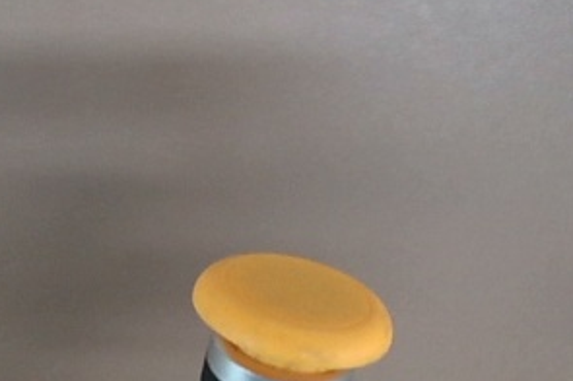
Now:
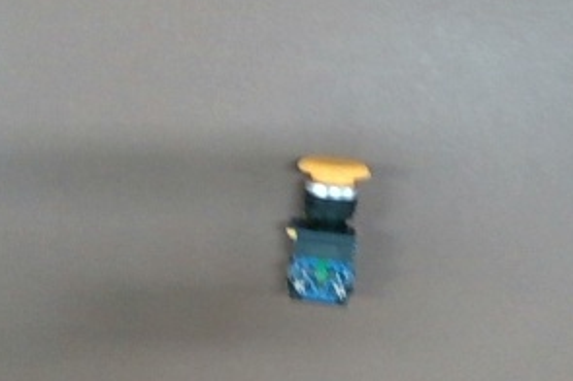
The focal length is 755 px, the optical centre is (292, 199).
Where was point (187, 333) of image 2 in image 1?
[116, 346]
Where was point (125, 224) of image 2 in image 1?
[33, 214]
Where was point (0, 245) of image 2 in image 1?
out of view
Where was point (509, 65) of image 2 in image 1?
[519, 17]
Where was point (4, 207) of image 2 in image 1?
out of view
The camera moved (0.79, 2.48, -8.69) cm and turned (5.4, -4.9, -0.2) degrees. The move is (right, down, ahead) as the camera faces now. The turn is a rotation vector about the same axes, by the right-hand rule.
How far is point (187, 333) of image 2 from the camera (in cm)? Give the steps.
Same point in image 1: (116, 346)
Lens distortion: small
With the camera's turn undone = (116, 346) rotated by (-5.4, 4.9, 0.2) degrees = (179, 418)
Parallax in y = 418 - 333 = 85 px
Pixels from centre = 418 - 199 = 219 px
Depth = (focal length * move down - pixels from centre * move ahead) / parallax = (755 * 2.48 - 219 * (-8.69)) / 85 = (1872.4 - (-1903.11)) / 85 = 3775.51 / 85 = 44.4 cm
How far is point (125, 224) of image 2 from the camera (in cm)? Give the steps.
Same point in image 1: (33, 214)
Lens distortion: small
With the camera's turn undone = (33, 214) rotated by (-5.4, 4.9, 0.2) degrees = (102, 284)
Parallax in y = 284 - 224 = 60 px
Pixels from centre = 284 - 199 = 85 px
Depth = (focal length * move down - pixels from centre * move ahead) / parallax = (755 * 2.48 - 85 * (-8.69)) / 60 = (1872.4 - (-738.65)) / 60 = 2611.05 / 60 = 43.5 cm
